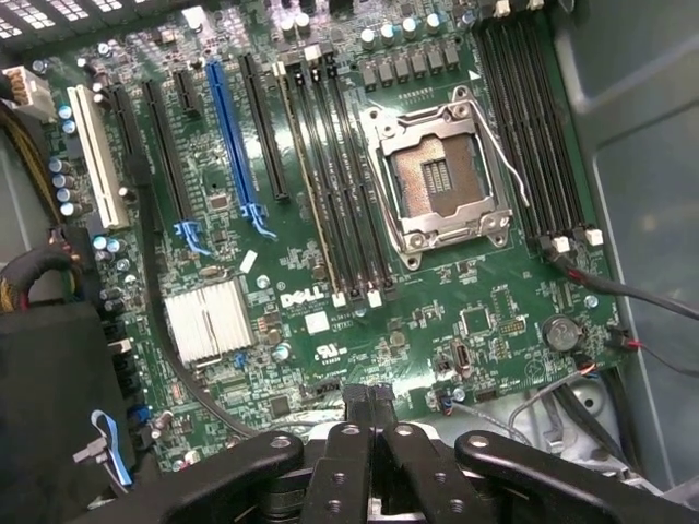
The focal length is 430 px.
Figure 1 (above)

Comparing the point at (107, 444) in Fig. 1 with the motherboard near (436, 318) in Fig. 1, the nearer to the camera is the point at (107, 444) in Fig. 1.
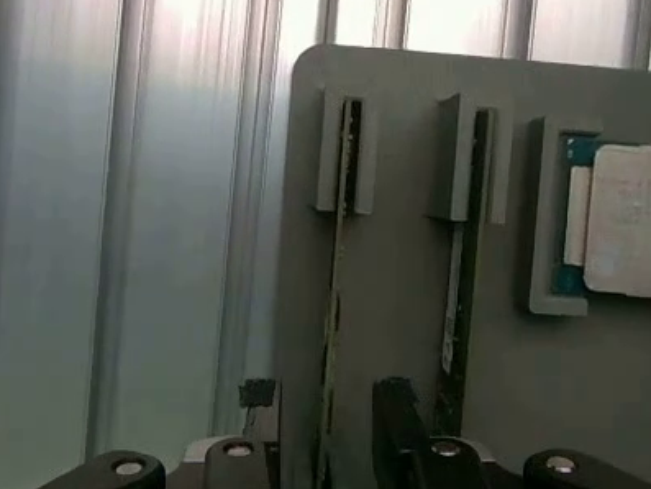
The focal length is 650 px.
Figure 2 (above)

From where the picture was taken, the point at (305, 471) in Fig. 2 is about 200 millimetres away.
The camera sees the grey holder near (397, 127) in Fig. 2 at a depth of 194 millimetres.
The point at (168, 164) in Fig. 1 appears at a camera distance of 261 millimetres.
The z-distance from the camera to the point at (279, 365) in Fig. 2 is 200 millimetres.
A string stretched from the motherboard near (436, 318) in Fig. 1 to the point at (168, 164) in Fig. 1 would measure 190 millimetres.
